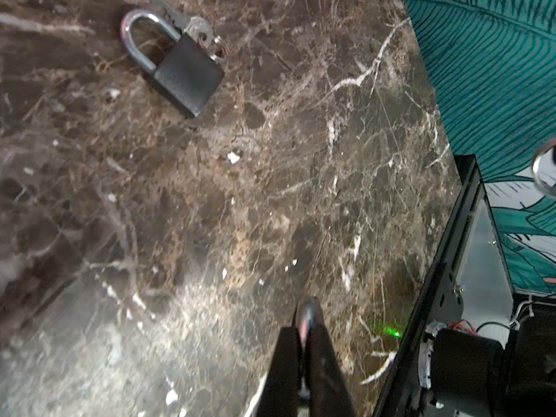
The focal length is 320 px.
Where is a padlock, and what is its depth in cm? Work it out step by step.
Pixel: (187, 76)
Edge pixels: (151, 78), (186, 33)
Apparent size = √((186 - 151)² + (78 - 33)²) = 57 px
Actual size ≈ 3.0 cm
Depth = focal length · actual size / apparent size = 320 · 3.0 / 57 = 16.8 cm
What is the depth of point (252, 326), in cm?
18.5
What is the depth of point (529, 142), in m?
0.455
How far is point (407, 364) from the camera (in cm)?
28.7
